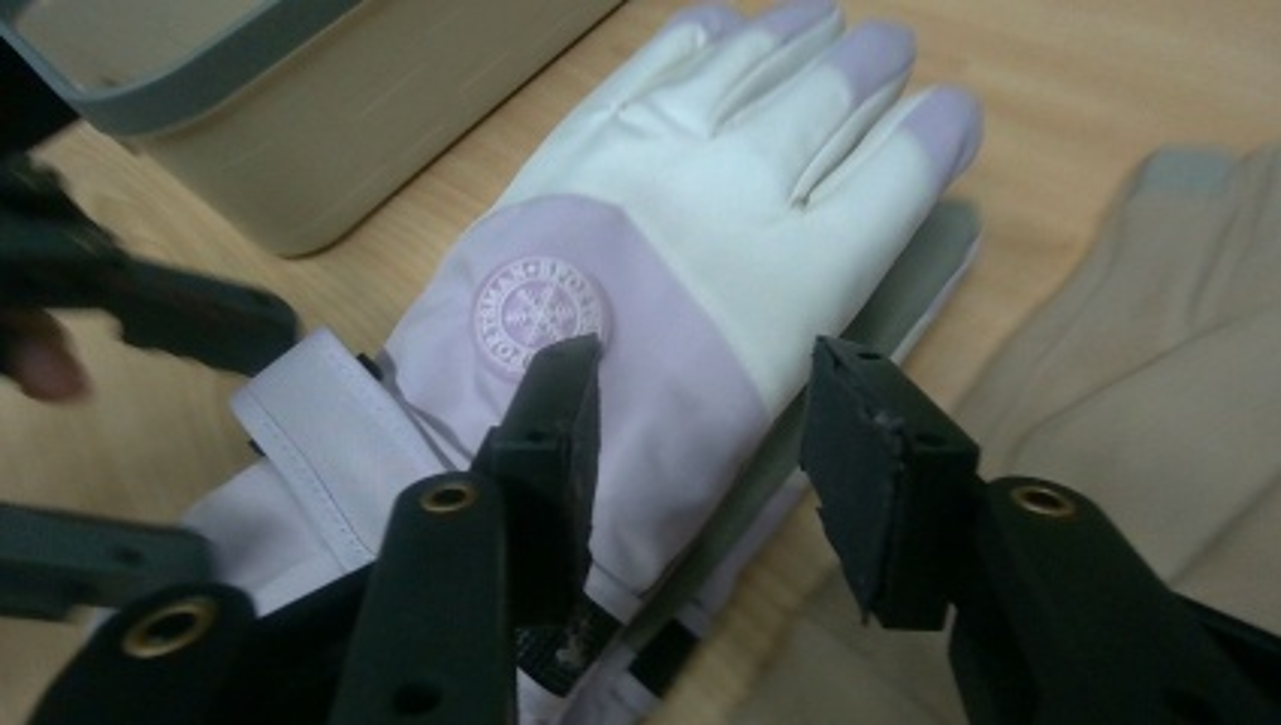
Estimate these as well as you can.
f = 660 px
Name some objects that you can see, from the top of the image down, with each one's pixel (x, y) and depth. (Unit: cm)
beige plastic bin: [294, 119], 23.7 cm
white and lavender glove: [732, 194], 14.8 cm

